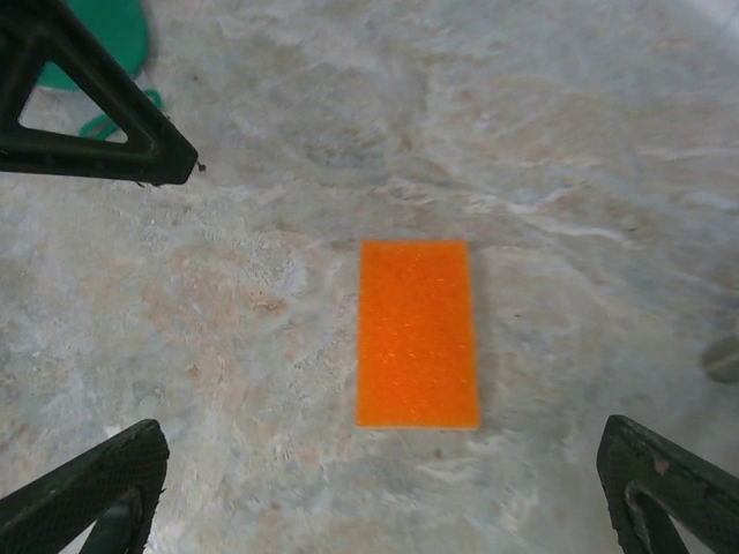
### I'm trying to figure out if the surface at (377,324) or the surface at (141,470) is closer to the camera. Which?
the surface at (141,470)

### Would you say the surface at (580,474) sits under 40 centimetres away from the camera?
yes

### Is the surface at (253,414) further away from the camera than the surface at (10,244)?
no

